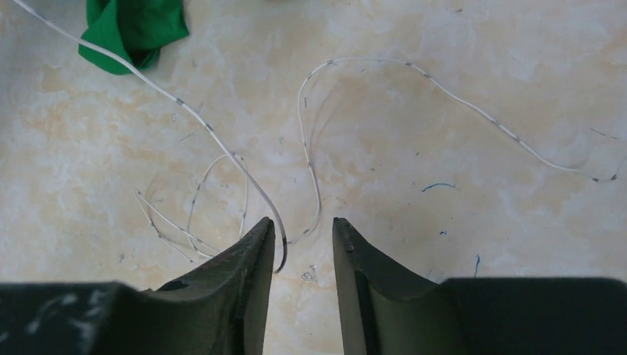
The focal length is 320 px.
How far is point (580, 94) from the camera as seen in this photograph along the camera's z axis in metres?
0.17

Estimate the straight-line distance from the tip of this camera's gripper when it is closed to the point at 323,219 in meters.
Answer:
0.07

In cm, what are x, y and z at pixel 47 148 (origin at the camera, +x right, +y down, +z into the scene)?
(-26.5, -3.1, 31.4)

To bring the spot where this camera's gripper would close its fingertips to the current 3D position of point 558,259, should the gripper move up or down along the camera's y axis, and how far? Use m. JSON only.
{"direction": "down", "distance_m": 0.022}

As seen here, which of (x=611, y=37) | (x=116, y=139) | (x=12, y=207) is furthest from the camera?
(x=12, y=207)

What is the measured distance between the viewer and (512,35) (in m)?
0.18

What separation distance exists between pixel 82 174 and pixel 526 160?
35.6 cm

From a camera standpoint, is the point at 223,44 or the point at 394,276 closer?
the point at 394,276

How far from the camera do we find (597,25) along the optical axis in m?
0.17

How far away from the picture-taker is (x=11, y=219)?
12.85 inches

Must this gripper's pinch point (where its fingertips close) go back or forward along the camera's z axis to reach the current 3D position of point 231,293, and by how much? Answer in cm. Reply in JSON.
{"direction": "back", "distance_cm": 7.8}

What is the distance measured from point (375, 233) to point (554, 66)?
0.453 feet

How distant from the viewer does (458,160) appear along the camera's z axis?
0.19 m

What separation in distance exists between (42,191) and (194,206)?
7.35 inches

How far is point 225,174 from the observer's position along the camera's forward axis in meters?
0.24

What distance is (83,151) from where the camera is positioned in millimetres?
297

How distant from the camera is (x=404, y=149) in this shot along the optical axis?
0.20m

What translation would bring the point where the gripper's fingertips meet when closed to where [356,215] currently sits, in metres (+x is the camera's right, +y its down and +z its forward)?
(0.031, 0.003, 0.058)

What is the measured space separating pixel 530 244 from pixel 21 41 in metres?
0.50

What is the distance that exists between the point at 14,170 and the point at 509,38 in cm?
45.6

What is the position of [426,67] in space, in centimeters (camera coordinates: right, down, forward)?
(7.0, -7.0, 19.9)

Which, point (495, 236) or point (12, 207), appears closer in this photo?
point (495, 236)

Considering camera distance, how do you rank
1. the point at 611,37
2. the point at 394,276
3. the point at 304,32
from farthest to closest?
the point at 304,32, the point at 611,37, the point at 394,276

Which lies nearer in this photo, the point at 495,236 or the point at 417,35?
the point at 495,236

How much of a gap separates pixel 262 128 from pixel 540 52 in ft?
0.58

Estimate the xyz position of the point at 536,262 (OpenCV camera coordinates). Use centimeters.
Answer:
(12.1, 4.5, 17.2)

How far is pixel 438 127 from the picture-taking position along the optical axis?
0.19 m
